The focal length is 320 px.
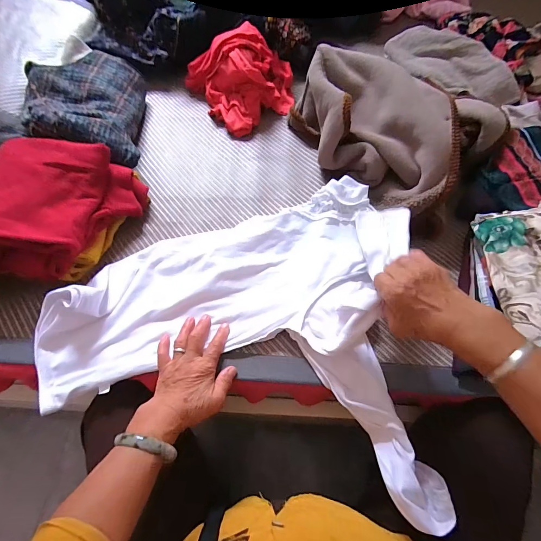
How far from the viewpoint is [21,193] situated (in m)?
0.487

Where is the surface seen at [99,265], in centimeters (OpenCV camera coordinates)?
(-29.9, -0.9, 56.1)

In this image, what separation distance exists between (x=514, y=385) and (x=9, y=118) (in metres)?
0.941

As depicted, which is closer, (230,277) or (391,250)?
(391,250)

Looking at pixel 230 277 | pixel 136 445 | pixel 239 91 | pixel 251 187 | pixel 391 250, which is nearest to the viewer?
pixel 136 445

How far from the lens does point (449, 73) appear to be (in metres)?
0.758

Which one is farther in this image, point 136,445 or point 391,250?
point 391,250

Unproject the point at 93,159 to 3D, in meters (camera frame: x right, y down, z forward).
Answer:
(-0.302, -0.189, 0.548)

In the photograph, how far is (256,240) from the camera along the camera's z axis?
564mm

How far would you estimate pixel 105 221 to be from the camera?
21.80 inches

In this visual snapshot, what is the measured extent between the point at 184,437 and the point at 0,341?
42.0cm

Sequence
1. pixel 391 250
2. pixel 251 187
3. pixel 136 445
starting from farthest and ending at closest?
pixel 251 187 → pixel 391 250 → pixel 136 445

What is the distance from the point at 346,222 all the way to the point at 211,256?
0.247 m

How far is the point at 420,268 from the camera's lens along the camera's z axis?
375 mm

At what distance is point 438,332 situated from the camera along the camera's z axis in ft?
1.122

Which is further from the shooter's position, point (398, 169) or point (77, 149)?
point (398, 169)

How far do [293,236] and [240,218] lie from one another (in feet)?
0.370

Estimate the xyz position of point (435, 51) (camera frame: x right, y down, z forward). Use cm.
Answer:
(40.8, -54.0, 79.4)

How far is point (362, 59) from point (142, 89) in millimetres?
481

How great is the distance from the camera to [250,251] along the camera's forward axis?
1.831 ft

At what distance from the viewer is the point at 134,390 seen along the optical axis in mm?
505

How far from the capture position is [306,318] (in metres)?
0.492

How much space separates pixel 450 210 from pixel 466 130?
0.472ft
